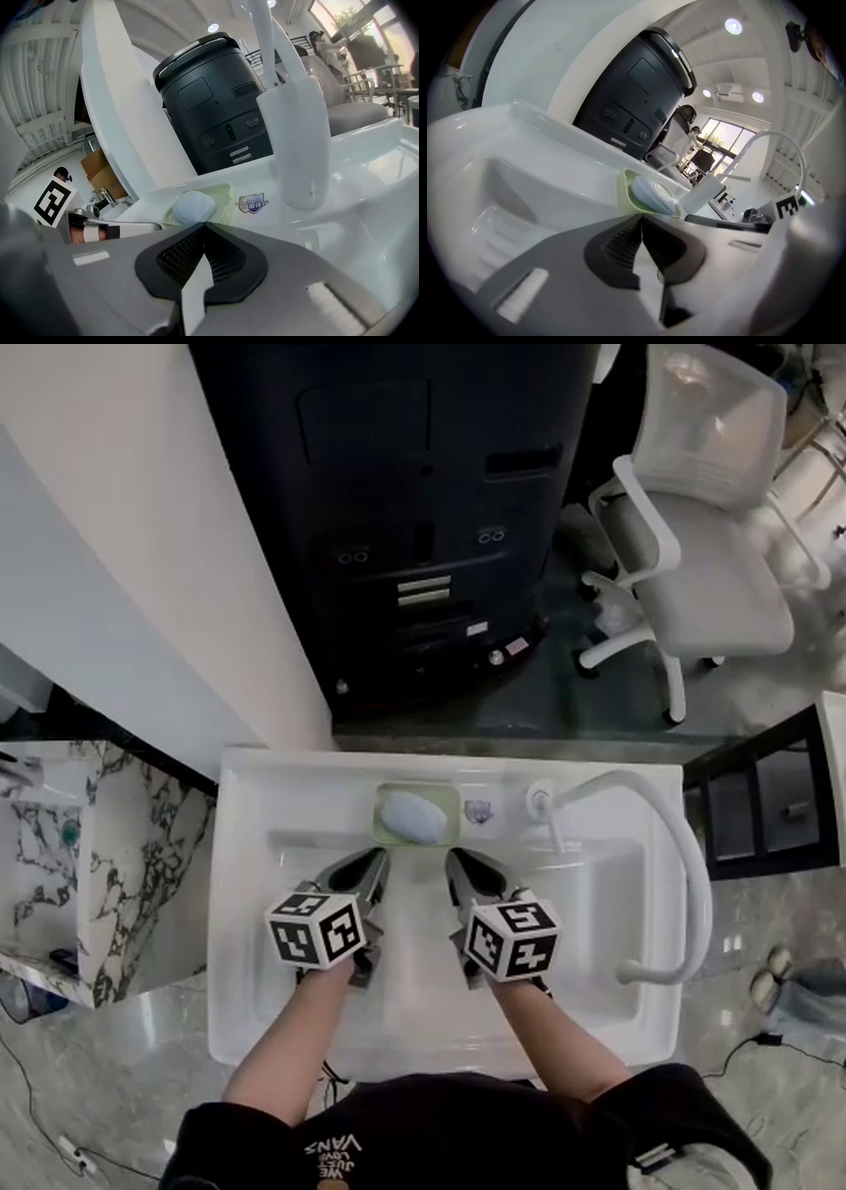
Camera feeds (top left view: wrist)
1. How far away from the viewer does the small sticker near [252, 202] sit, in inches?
5.2in
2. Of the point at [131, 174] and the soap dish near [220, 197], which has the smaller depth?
The soap dish near [220, 197]
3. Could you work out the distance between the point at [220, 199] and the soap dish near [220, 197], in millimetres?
5mm
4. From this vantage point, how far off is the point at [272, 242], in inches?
2.5in
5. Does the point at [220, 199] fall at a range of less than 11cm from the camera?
No
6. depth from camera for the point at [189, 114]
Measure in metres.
0.504m
